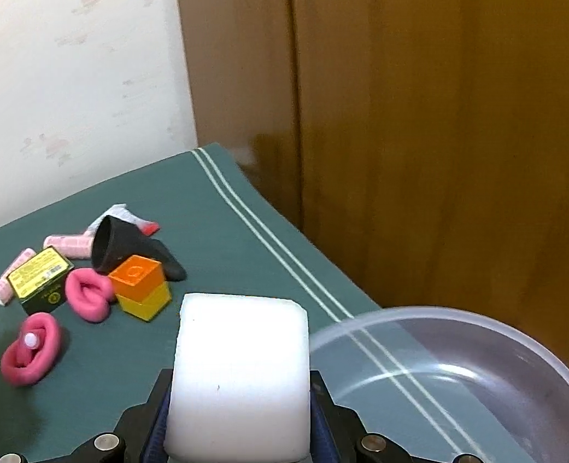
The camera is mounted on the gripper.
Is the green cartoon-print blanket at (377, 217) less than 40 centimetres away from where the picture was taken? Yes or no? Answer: There isn't a green cartoon-print blanket in this view.
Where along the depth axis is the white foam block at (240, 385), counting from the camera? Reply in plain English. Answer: The camera is separated from the white foam block at (240, 385) by 9.2 centimetres.
